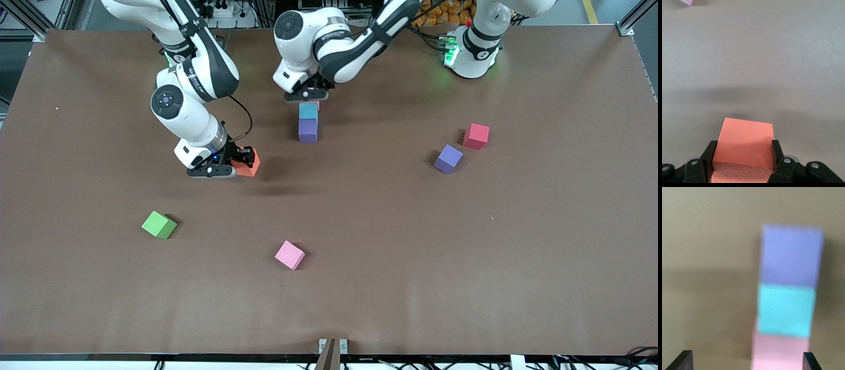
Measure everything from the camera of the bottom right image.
fingertips → the light blue block at pixel (787, 309): 2.8 in
lateral correction for the pink block at pixel (778, 358): right
the pink block at pixel (778, 358) depth along approach from the gripper tips: 2.3 in
fingertip centering move for the purple block at pixel (790, 256): right 1.7 in, up 3.7 in
